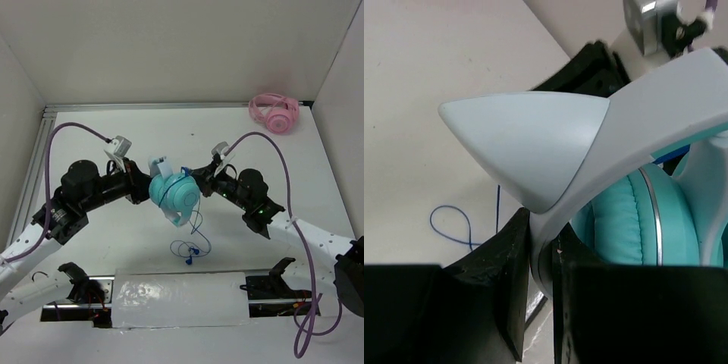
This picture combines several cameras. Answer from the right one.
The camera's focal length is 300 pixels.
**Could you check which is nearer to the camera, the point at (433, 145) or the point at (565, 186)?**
The point at (565, 186).

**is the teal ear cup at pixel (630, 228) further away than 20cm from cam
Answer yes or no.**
No.

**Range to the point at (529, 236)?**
About 12cm.

